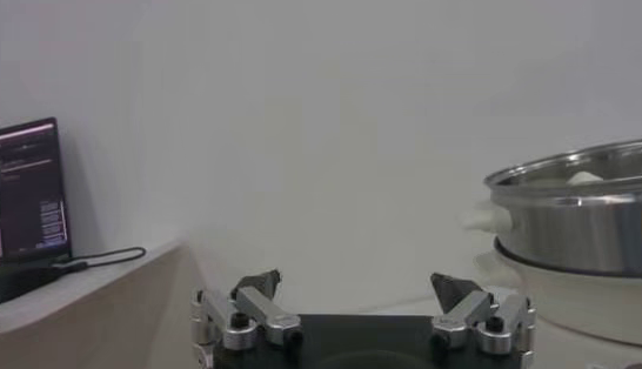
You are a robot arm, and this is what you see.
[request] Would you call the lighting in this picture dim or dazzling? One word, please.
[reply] Dim
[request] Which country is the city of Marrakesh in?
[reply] Marrakesh is in Morocco.
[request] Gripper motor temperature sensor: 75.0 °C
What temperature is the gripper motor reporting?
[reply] 75.0 °C
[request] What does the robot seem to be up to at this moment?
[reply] Its open gripper seems to be waiting or moving near some cookware, but no clear task is under way.
[request] 200 millimetres — is the steamer at [622, 220] closer than that to the camera?
[reply] no
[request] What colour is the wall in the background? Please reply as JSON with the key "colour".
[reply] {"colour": "white"}
